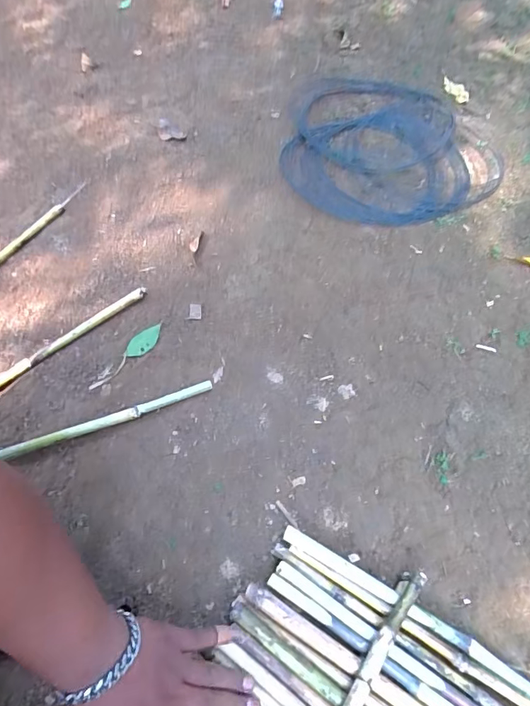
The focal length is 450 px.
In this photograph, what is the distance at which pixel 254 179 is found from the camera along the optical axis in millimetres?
896

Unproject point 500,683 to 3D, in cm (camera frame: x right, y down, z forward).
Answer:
(24.6, 34.6, 44.7)

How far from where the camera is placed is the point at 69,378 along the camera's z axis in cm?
66.3

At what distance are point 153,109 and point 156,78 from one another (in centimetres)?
11.2

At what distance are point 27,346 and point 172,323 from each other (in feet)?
0.712

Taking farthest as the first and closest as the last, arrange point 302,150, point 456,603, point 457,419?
1. point 302,150
2. point 457,419
3. point 456,603

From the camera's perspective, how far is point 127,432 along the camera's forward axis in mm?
622

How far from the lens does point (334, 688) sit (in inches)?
17.31

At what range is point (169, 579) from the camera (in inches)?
20.55

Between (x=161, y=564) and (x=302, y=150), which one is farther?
(x=302, y=150)

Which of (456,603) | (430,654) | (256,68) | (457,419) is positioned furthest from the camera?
(256,68)

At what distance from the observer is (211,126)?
977mm

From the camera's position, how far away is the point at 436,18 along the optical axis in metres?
1.188

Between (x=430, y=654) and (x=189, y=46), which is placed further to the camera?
(x=189, y=46)

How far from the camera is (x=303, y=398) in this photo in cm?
64.5

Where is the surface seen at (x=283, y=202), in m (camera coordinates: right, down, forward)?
(0.036, -0.283, 0.850)

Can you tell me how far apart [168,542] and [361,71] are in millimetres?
1097

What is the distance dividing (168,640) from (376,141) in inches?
37.41

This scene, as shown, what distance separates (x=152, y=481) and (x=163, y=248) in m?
0.408

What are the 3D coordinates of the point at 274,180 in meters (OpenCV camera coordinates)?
(0.021, -0.339, 0.888)

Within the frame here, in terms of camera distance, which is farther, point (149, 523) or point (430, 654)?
point (149, 523)

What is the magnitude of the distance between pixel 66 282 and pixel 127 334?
0.521ft

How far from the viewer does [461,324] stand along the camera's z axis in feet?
2.319
